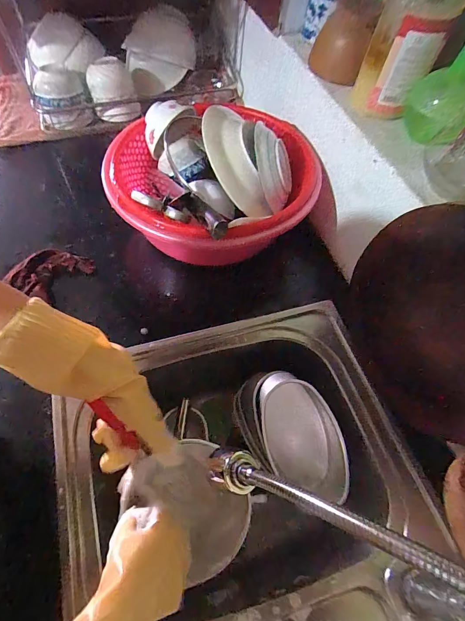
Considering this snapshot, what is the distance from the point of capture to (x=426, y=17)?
42.1 centimetres

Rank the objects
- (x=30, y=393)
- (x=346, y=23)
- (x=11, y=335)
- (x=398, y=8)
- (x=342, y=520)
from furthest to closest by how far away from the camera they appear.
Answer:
(x=346, y=23) → (x=30, y=393) → (x=398, y=8) → (x=11, y=335) → (x=342, y=520)

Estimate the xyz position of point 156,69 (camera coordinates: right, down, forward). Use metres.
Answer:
(-0.205, -0.627, 0.864)

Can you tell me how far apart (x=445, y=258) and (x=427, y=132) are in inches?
7.13

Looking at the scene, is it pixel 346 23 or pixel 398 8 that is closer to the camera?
pixel 398 8

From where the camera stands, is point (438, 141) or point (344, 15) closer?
point (438, 141)

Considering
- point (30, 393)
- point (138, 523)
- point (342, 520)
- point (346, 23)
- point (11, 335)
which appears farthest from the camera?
point (346, 23)

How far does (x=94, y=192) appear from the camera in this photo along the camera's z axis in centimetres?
88.8

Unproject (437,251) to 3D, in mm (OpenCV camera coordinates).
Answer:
(243, -69, 411)

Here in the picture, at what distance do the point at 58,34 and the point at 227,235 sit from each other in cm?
78.7

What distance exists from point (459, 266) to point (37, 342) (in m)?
0.493

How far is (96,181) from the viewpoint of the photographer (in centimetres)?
87.5

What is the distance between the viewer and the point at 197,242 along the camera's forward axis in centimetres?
48.9

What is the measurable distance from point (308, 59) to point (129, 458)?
75.3cm

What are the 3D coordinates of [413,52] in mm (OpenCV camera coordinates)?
(228, -329, 448)

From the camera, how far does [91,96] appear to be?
0.779m

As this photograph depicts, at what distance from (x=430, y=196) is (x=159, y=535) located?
0.515 m

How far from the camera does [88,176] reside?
2.843 feet

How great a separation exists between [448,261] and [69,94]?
2.800ft

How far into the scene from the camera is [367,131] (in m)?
0.529

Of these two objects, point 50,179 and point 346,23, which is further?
point 50,179

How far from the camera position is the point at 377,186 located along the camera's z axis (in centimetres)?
48.8

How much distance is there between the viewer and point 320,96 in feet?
1.922
